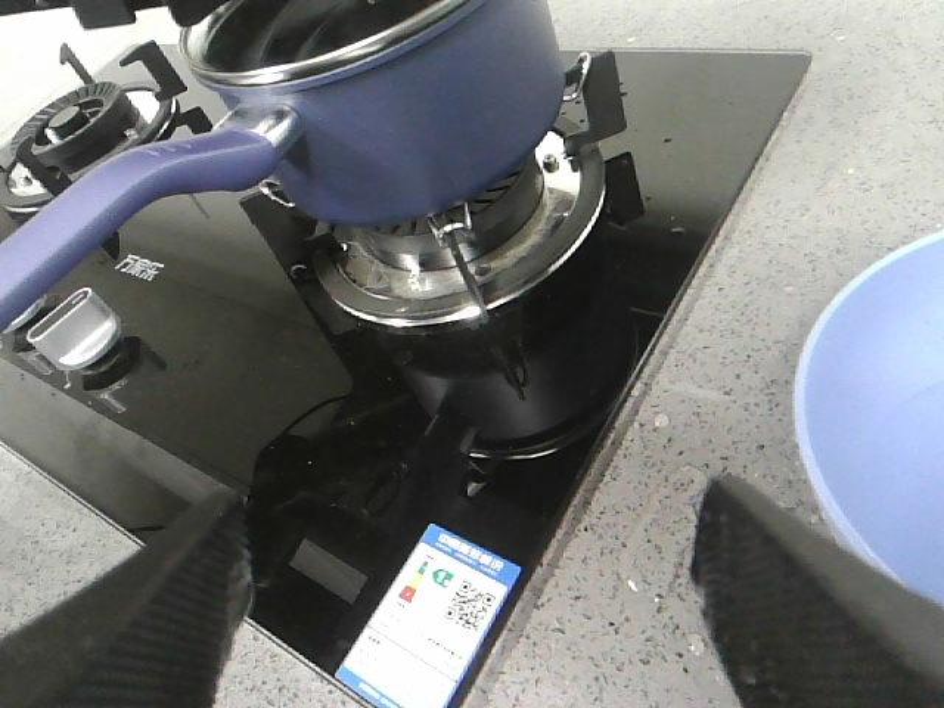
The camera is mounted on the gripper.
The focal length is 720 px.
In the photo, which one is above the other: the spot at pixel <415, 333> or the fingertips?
the spot at pixel <415, 333>
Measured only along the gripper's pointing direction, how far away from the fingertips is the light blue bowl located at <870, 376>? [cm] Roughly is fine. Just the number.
12
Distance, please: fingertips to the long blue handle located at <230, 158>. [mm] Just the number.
212
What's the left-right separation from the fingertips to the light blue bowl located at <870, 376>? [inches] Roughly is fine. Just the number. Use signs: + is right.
5
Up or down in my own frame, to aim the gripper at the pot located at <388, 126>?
up
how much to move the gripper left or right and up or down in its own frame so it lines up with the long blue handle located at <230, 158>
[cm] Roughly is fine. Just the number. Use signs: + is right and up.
-9, 4
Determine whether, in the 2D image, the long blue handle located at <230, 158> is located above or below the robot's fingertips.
above
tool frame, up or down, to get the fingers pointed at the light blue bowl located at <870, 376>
down
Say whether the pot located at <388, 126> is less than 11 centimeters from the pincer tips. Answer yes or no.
no
